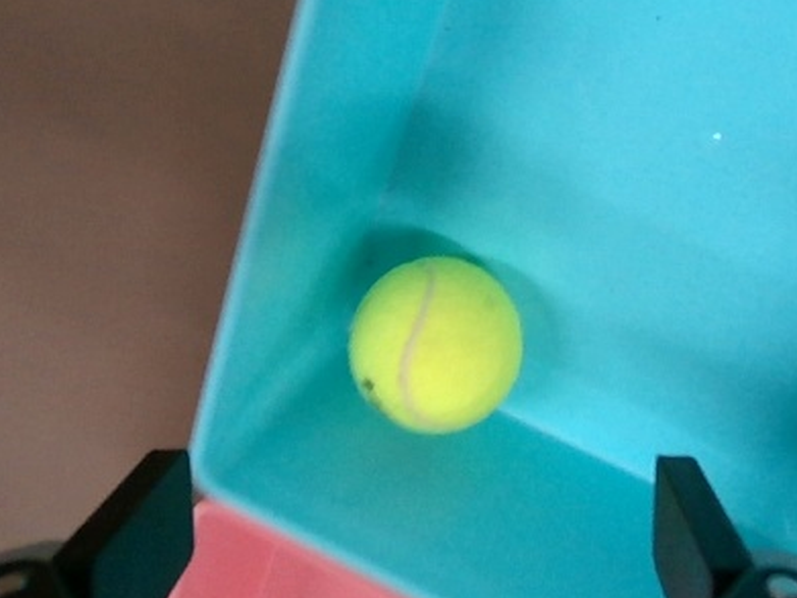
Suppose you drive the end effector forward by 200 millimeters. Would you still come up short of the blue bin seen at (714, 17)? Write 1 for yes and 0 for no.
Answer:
0
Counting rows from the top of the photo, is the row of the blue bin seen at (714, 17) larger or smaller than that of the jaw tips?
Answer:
The row number is smaller for the blue bin seen at (714, 17).
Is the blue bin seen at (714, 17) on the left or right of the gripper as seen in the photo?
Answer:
right
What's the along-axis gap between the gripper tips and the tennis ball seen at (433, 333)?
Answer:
Close to 0.112 meters.
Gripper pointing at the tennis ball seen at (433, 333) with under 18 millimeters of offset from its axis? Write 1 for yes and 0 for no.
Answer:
1
